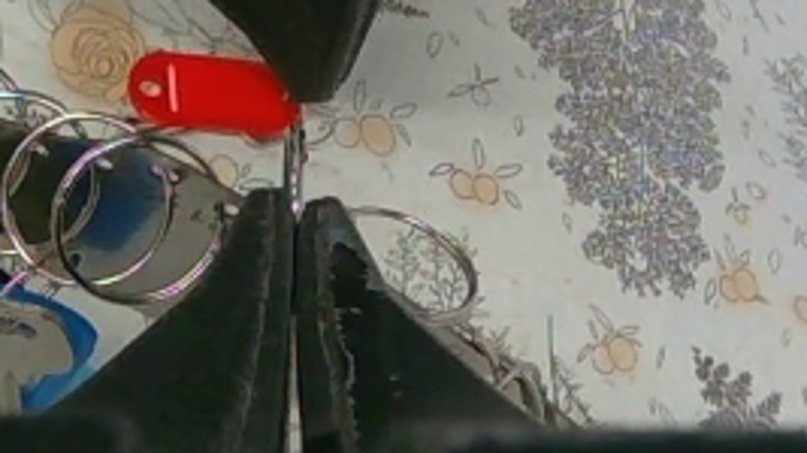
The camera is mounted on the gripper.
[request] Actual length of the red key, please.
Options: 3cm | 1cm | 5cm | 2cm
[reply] 5cm
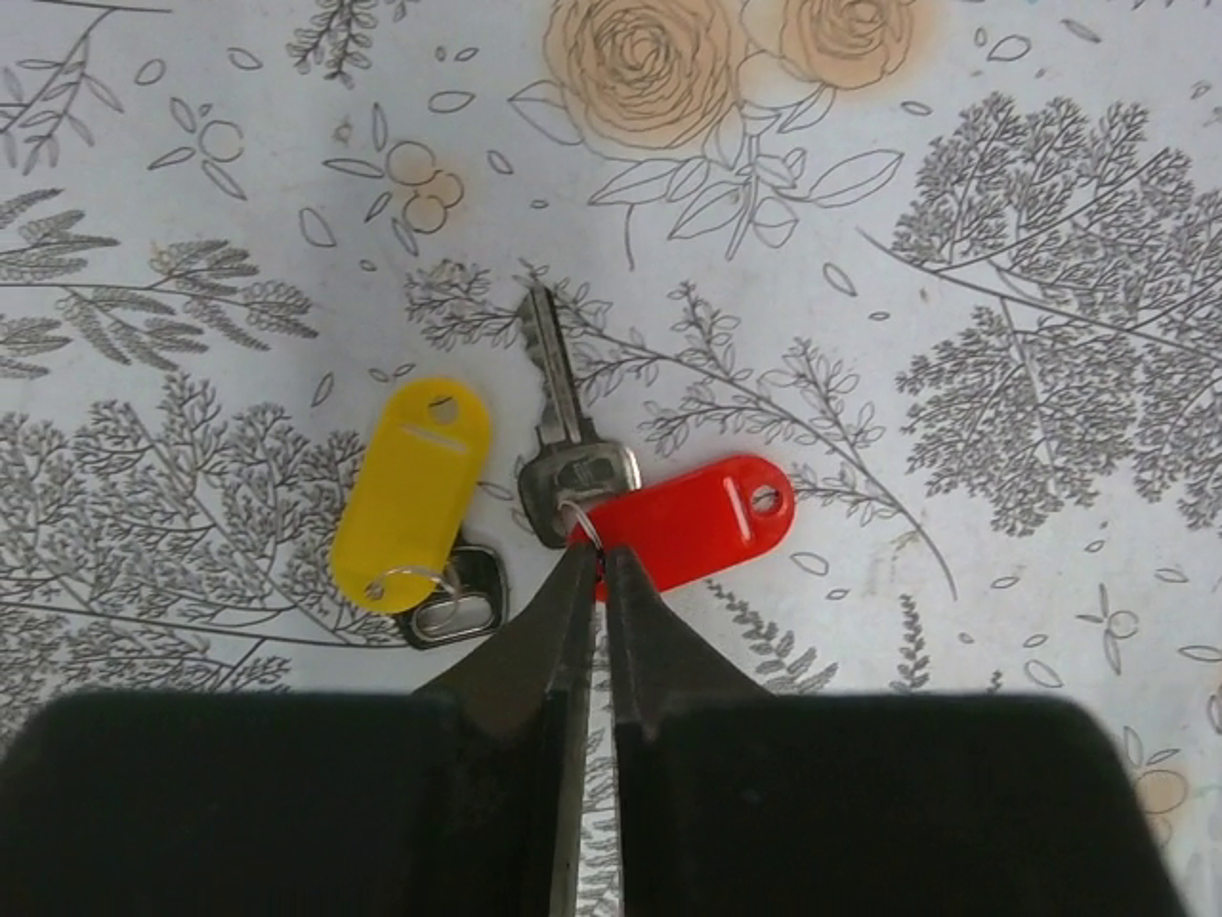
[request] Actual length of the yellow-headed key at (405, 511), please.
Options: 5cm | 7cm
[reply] 5cm
